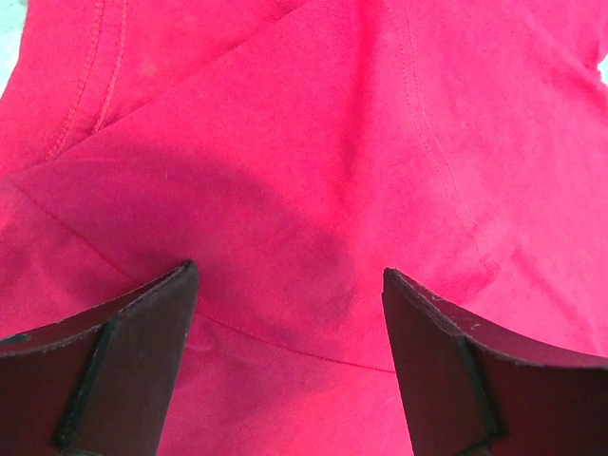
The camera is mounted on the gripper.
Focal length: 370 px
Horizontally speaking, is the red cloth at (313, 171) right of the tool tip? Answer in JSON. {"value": true}
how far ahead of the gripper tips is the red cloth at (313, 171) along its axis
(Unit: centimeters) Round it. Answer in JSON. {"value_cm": 4}
